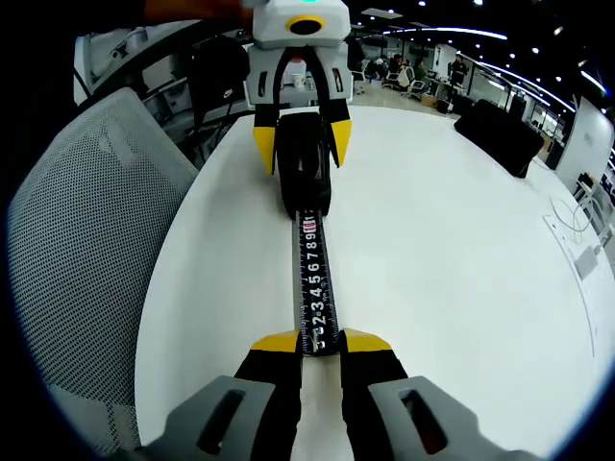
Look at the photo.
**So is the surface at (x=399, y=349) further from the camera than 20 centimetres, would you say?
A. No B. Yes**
A. No

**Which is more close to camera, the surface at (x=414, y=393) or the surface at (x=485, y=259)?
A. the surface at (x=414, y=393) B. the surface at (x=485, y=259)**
A. the surface at (x=414, y=393)

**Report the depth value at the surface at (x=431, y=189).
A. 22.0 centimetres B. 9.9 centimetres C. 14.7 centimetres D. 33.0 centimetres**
A. 22.0 centimetres

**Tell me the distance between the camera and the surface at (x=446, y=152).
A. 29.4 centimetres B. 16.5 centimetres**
A. 29.4 centimetres

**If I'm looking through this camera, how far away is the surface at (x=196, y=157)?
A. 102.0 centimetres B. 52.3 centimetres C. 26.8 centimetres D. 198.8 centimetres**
A. 102.0 centimetres

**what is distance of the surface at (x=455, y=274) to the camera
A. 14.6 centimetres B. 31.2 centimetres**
A. 14.6 centimetres

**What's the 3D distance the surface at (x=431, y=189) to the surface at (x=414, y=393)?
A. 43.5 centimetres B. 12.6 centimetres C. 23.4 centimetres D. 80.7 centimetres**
C. 23.4 centimetres

